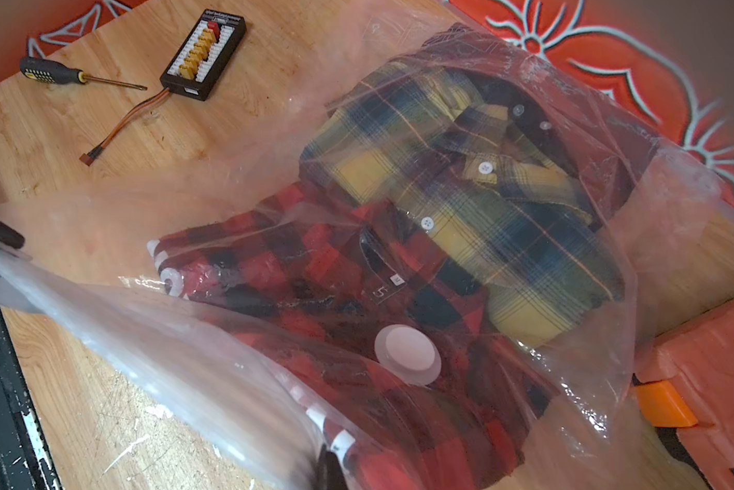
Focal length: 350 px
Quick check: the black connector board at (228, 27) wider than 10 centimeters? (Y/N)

N

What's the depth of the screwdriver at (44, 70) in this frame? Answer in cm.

I'd estimate 51.5 centimeters.

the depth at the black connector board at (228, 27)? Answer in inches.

The depth is 20.6 inches.

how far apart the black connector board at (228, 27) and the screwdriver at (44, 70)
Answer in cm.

27.8 centimeters

